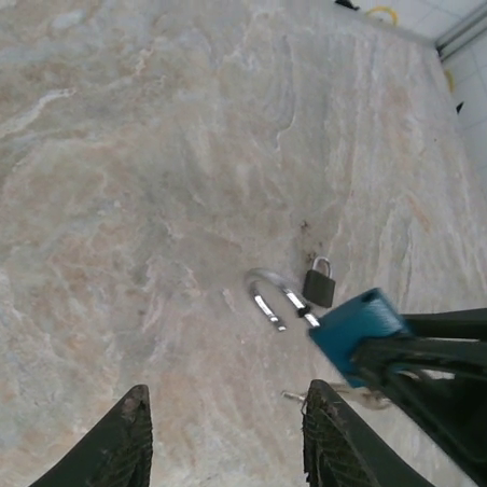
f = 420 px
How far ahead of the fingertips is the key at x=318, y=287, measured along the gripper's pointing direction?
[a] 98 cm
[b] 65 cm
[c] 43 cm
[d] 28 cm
d
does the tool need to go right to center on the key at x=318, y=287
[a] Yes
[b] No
a
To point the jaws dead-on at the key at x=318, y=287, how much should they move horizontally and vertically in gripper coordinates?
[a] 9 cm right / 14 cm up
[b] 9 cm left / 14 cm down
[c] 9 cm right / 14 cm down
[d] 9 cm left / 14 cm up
c
